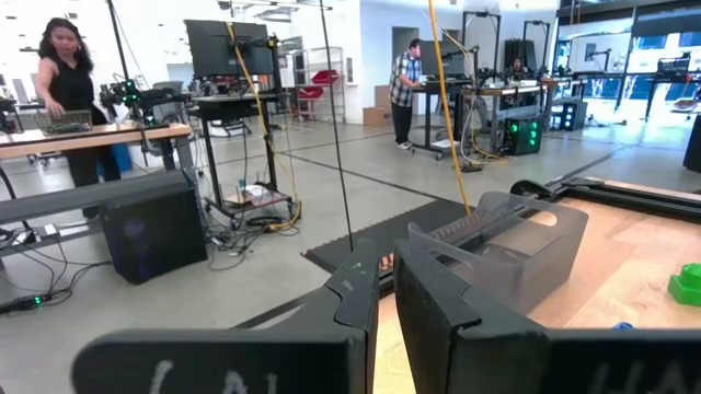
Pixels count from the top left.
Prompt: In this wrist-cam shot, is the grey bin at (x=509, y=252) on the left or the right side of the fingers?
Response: It's right for the grey bin.

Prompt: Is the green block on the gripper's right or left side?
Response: Right, no doubt.

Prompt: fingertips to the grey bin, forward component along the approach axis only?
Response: Around 34.8cm forward.

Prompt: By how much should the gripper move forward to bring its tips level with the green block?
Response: It's 22.6cm.

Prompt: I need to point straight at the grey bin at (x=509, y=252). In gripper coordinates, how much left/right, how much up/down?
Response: Move 20.9cm right and 18.3cm down.

